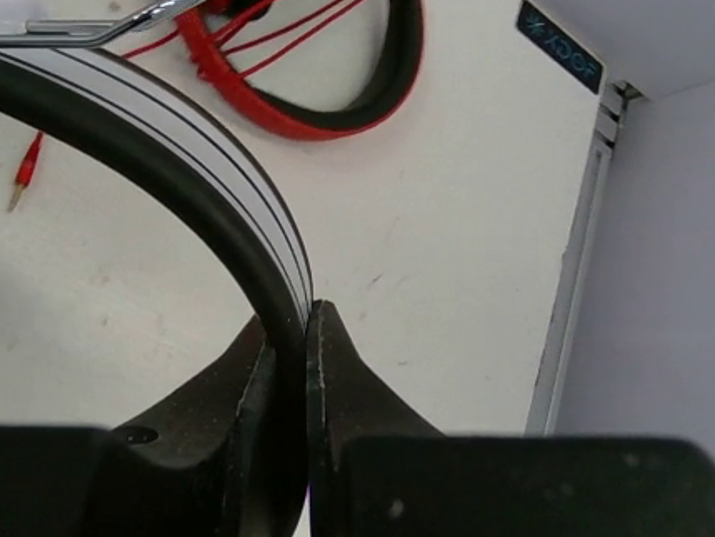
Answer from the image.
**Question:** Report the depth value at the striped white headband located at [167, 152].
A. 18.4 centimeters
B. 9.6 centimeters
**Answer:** B. 9.6 centimeters

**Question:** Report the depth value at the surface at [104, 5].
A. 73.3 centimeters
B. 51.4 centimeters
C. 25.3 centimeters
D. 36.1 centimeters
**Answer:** D. 36.1 centimeters

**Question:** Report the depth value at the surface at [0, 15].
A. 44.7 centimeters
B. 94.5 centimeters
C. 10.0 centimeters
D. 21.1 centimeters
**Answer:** C. 10.0 centimeters

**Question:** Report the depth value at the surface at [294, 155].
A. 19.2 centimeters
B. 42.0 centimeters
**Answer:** B. 42.0 centimeters

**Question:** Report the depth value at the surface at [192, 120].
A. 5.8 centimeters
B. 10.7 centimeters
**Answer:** B. 10.7 centimeters

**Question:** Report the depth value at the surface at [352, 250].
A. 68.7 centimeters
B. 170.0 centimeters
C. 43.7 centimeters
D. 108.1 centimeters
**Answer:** C. 43.7 centimeters

